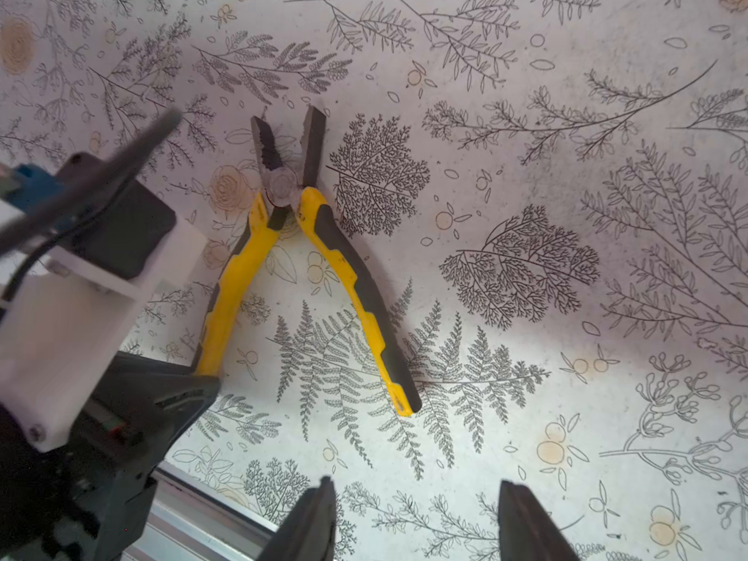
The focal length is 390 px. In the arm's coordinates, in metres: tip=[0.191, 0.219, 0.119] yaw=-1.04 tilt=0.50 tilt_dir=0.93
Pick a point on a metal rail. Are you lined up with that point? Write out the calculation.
Metal rail: pixel (227, 528)
Where the gripper would land: (458, 395)
Gap right in the image ≈ -0.149 m
Gap up in the image ≈ -0.091 m
Image right, in the arm's axes = (cos(yaw), sin(yaw)) = (cos(-1.04), sin(-1.04)) = (0.506, -0.862)
Image up, in the arm's axes = (-sin(yaw), cos(yaw)) = (0.862, 0.506)
Move = gap right * image right + gap up * image up = -0.149 * (0.506, -0.862) + (-0.091) * (0.862, 0.506) = (-0.154, 0.082) m
New position = tip + move = (0.191, 0.219) + (-0.154, 0.082) = (0.037, 0.301) m
Length of the move = sqrt((-0.154)^2 + 0.082^2) = 0.174 m
Lined up (within 0.02 m)? 0.174 >= 0.02, so no
